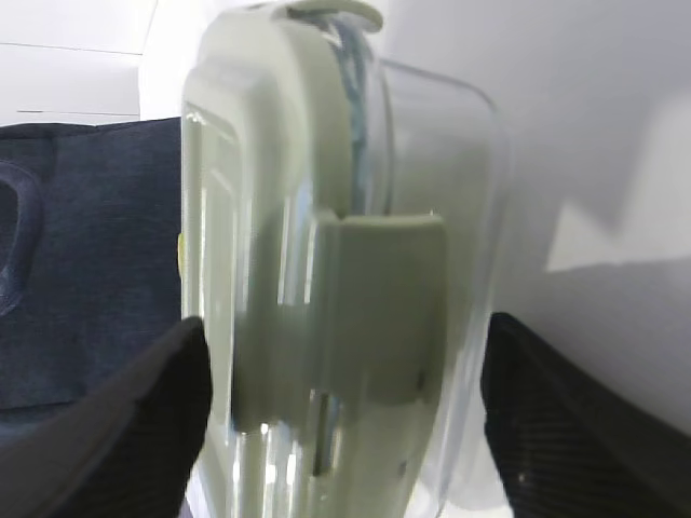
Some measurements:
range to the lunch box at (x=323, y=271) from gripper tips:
3.9 centimetres
